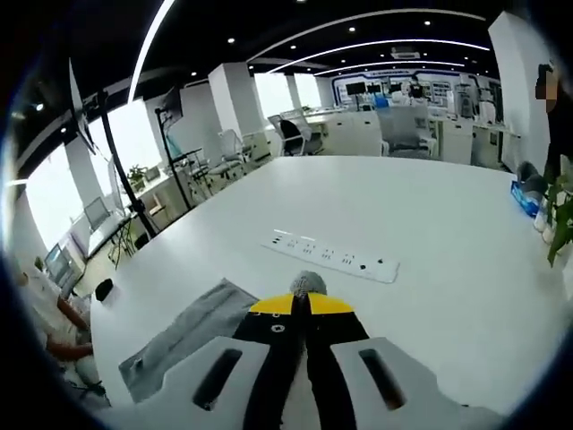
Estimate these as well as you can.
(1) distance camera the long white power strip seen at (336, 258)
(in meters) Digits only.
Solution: 0.33
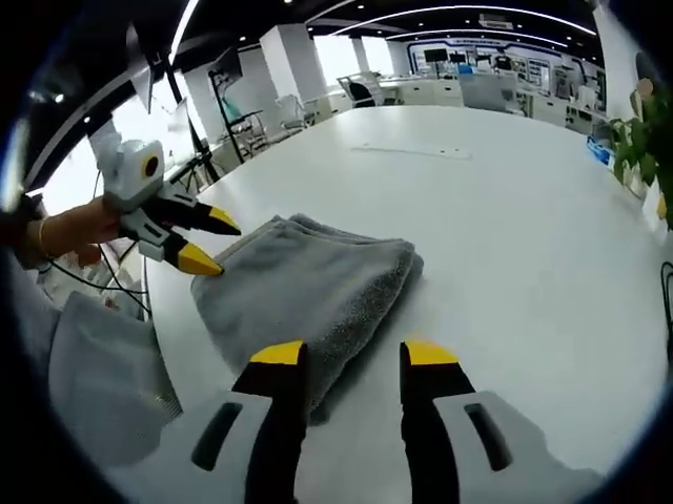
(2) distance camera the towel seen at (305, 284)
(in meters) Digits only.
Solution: 0.18
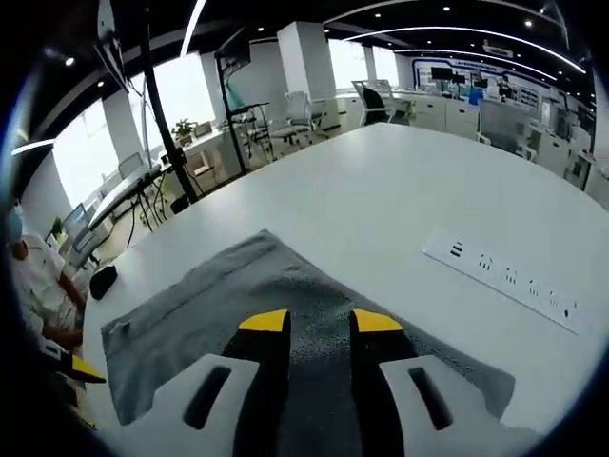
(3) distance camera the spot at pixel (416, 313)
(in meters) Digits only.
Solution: 0.15
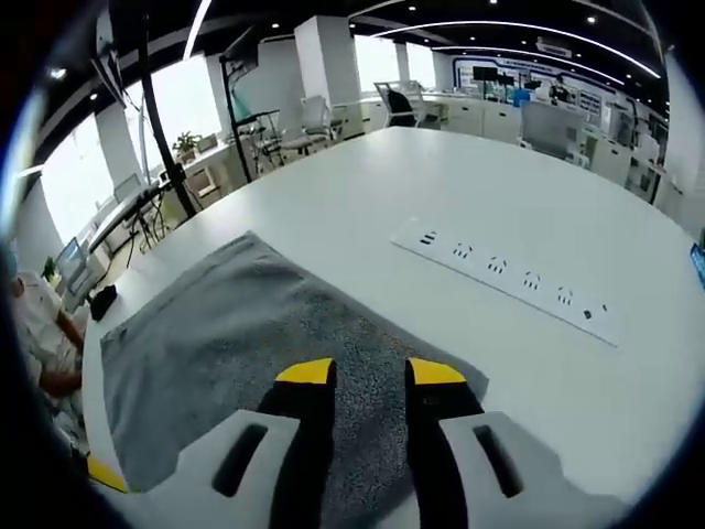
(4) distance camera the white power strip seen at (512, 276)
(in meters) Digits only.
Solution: 0.20
